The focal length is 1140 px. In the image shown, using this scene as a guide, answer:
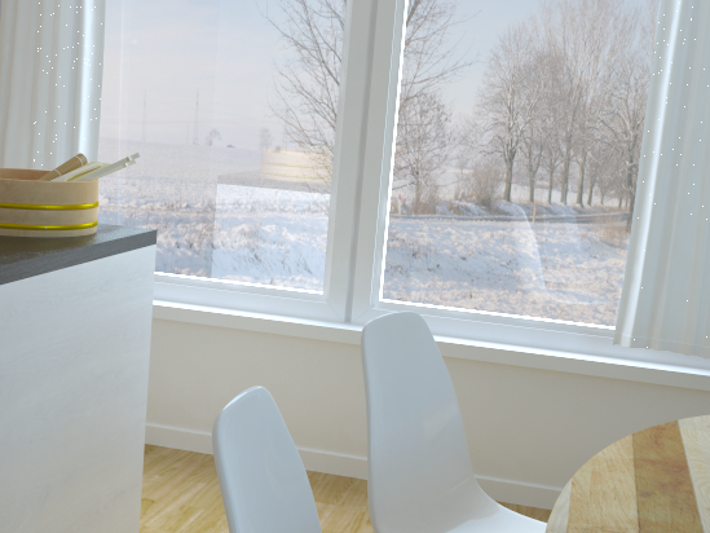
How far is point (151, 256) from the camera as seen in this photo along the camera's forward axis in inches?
121

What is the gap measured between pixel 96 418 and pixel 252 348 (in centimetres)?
136

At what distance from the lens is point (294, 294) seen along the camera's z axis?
4.19 m

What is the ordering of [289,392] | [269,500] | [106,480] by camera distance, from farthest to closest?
[289,392]
[106,480]
[269,500]

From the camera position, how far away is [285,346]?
4138 mm

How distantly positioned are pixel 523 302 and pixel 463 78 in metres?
0.80

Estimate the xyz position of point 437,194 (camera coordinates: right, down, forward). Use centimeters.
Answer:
(29, -25, 405)

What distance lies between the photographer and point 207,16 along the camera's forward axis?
4.15m

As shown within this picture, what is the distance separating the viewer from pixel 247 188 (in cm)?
419

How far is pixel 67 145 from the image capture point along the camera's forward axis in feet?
13.7

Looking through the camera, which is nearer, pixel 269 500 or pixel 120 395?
pixel 269 500

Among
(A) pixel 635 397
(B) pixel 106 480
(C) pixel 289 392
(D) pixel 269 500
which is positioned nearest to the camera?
(D) pixel 269 500

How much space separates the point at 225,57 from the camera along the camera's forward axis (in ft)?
13.6

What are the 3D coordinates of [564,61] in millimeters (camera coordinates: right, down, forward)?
(702, -690, 3905)

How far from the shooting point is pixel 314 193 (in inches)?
163

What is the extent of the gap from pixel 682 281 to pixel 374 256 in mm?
1045

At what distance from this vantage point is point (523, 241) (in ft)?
13.2

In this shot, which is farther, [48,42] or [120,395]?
[48,42]

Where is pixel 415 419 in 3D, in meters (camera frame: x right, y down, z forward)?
(0.13, 0.33, 2.46)

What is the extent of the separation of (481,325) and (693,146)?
36.5 inches

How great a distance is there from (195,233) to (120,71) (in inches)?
26.4

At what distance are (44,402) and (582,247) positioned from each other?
2.08 meters
